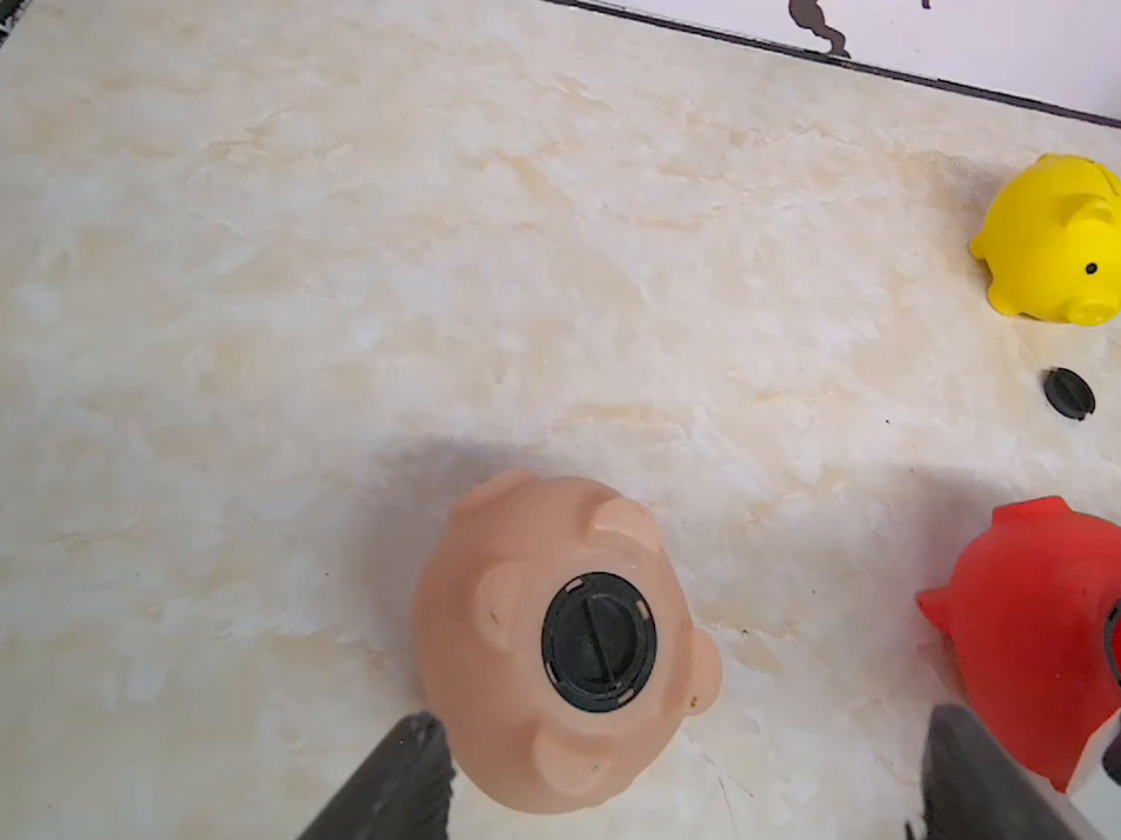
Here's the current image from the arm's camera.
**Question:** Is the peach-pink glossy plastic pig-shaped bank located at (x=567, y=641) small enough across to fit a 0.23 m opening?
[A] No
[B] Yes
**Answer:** [B]

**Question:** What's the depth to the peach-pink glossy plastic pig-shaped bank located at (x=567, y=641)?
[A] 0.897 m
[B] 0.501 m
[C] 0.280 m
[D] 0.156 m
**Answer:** [C]

